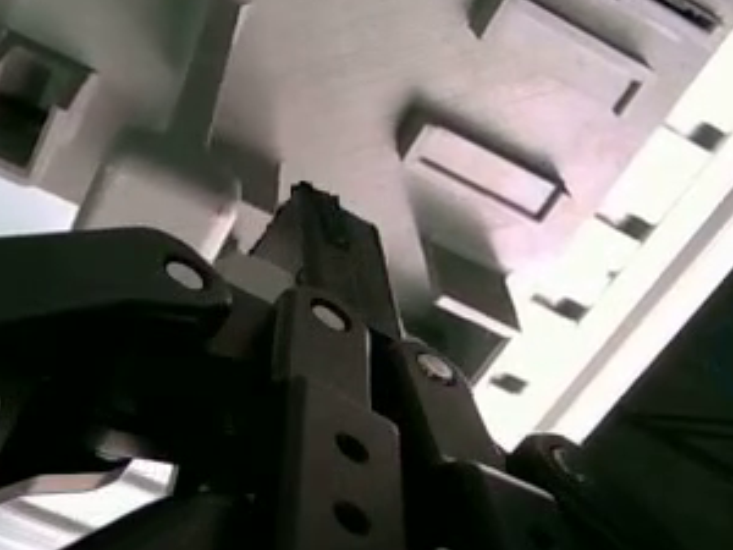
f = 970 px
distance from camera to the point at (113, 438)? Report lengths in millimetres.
110 millimetres

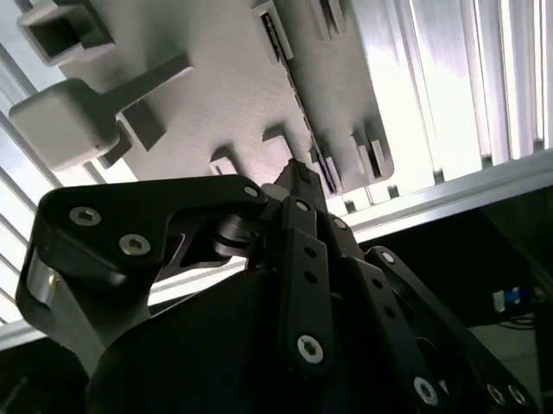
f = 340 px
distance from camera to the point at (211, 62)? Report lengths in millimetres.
244 millimetres

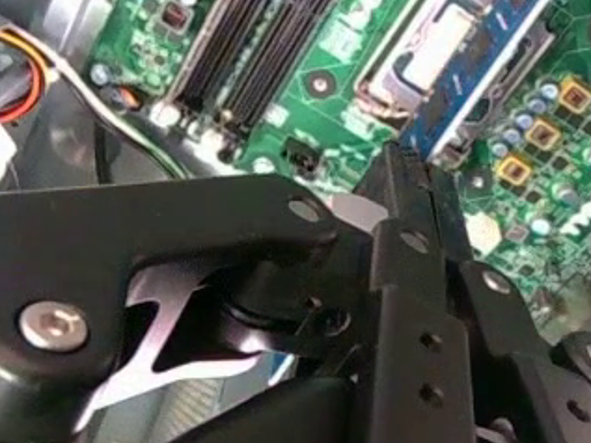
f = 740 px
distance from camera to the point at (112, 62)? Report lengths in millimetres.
291 millimetres

